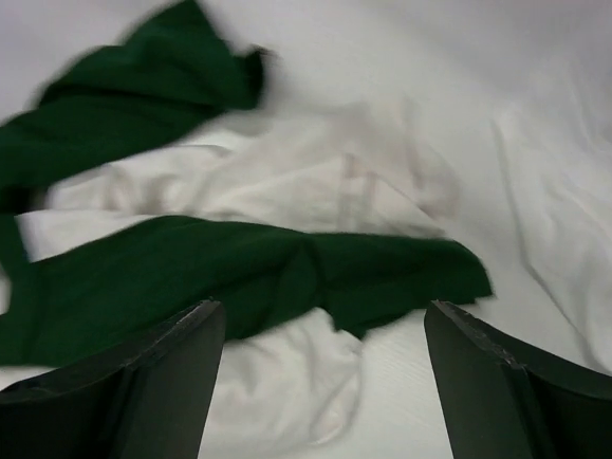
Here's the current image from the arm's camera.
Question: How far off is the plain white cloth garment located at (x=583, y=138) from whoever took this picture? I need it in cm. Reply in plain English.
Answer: The estimated depth of the plain white cloth garment located at (x=583, y=138) from the camera is 37.5 cm.

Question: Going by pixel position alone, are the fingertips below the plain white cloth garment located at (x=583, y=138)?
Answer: Yes.

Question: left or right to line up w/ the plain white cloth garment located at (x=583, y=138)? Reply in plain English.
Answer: For alignment with the plain white cloth garment located at (x=583, y=138), the direction of travel is right.

